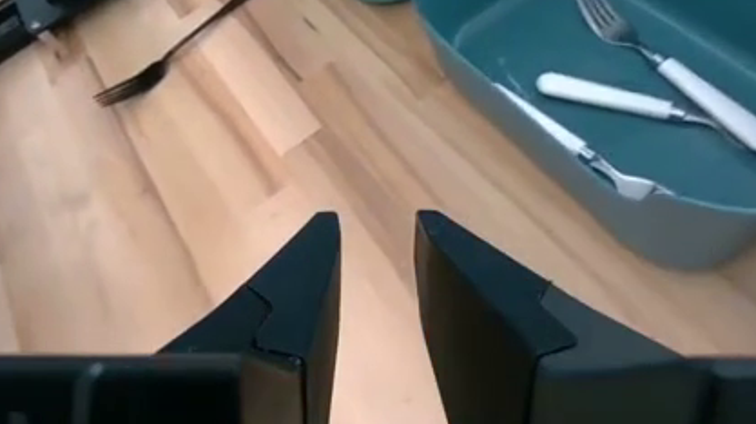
I need to move sideways to line up with the silver fork at pixel x=611, y=28, and the move is 19.8 cm right.
The forward distance from the fingertips along the gripper's pointing direction to the silver fork at pixel x=611, y=28 is 33.5 cm.
